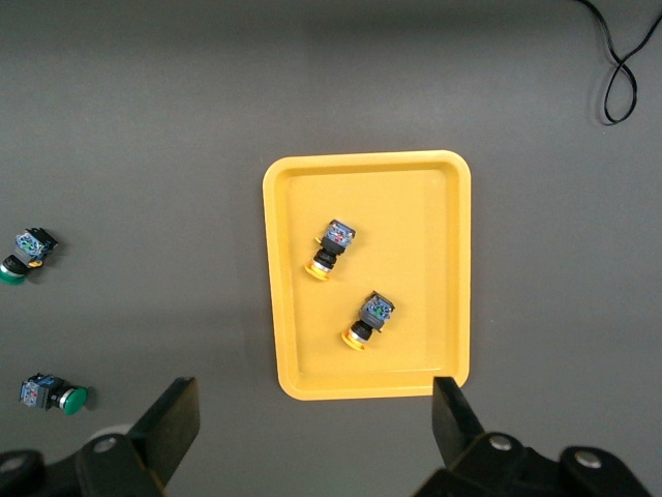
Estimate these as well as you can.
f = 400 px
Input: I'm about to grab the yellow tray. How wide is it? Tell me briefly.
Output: About 265 mm, judging by the image.
